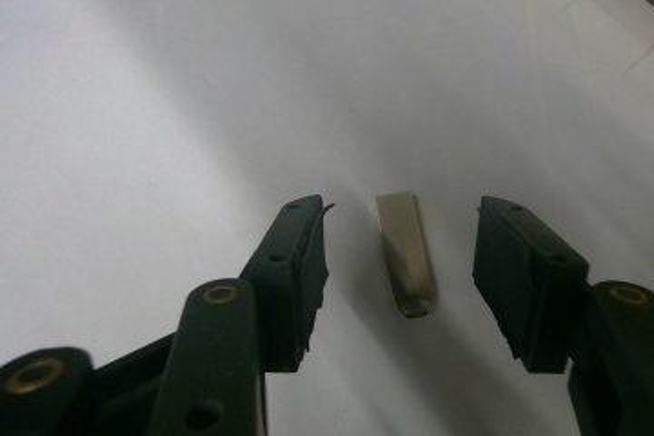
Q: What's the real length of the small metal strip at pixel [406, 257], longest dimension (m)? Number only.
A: 0.040
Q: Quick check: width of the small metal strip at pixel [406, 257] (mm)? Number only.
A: 13
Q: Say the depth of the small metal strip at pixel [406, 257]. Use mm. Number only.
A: 122
